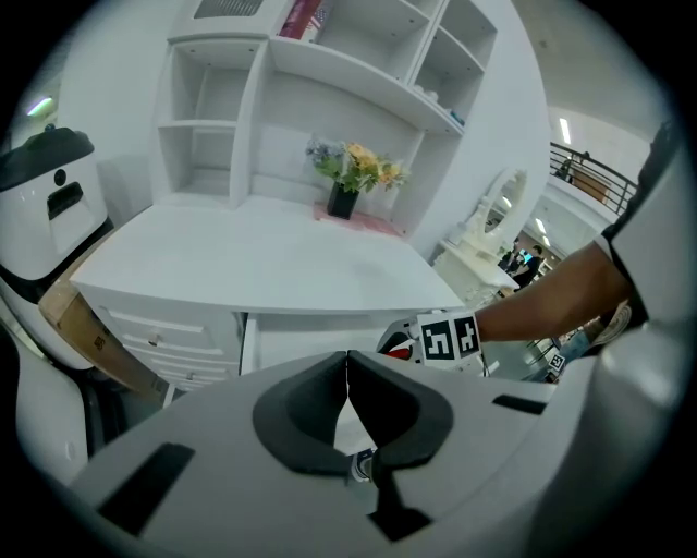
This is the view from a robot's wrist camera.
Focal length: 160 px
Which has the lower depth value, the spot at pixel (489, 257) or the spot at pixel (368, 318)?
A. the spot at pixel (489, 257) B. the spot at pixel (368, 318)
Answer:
B
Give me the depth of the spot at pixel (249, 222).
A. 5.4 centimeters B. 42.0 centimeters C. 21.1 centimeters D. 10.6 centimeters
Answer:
B
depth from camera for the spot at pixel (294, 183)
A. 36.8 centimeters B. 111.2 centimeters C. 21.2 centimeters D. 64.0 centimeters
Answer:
D
